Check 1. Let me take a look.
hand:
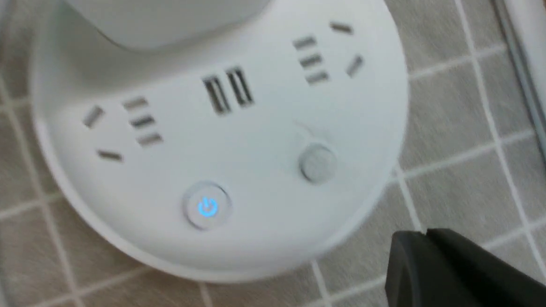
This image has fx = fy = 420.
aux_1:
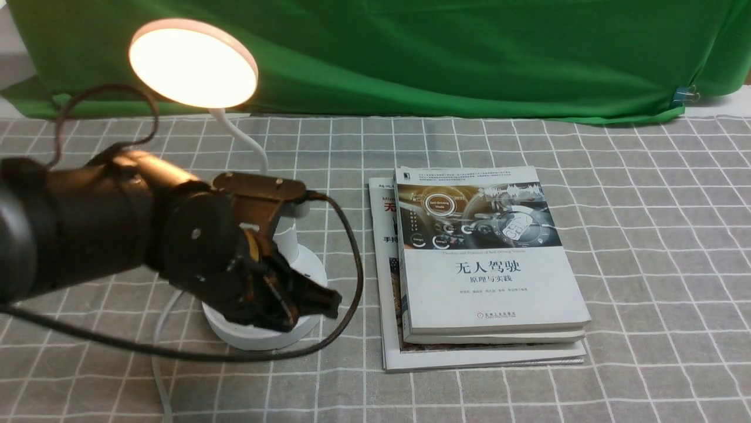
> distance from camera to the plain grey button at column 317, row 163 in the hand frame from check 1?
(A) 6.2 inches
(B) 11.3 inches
A
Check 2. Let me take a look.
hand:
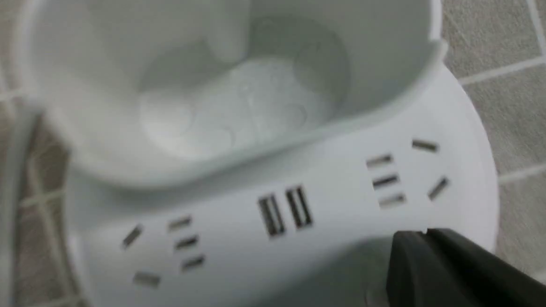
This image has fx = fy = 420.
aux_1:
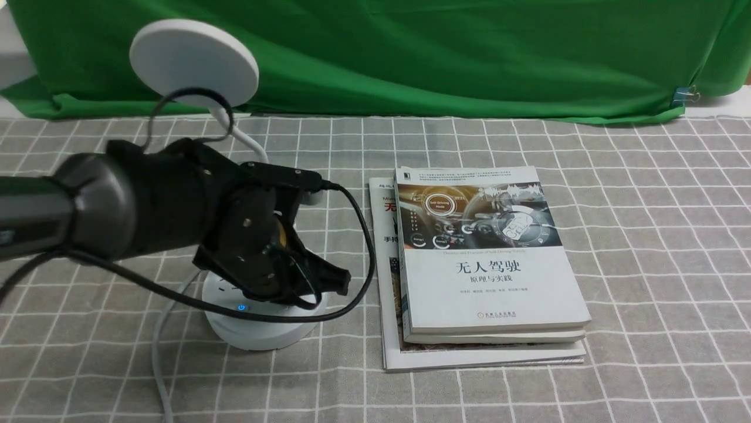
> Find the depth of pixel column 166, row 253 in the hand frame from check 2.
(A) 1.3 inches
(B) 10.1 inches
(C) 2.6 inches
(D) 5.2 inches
D
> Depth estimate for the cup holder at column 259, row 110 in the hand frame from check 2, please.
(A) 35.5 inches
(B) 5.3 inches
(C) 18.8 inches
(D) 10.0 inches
B
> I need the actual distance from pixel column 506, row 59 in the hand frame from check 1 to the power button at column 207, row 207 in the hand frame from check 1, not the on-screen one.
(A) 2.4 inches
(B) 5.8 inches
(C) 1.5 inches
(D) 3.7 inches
B
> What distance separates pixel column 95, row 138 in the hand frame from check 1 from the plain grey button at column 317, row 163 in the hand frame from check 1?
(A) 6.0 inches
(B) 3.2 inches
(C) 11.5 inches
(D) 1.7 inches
B
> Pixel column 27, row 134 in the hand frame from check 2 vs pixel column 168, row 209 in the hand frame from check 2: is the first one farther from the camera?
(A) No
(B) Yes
B
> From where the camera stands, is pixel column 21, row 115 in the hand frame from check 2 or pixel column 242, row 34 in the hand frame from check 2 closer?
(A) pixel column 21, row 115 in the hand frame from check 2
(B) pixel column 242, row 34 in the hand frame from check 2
B
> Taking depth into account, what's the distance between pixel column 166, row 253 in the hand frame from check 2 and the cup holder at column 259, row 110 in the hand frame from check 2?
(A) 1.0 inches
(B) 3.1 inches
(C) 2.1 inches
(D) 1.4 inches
C
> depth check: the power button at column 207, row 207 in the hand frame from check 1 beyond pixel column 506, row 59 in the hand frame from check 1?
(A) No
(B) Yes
A
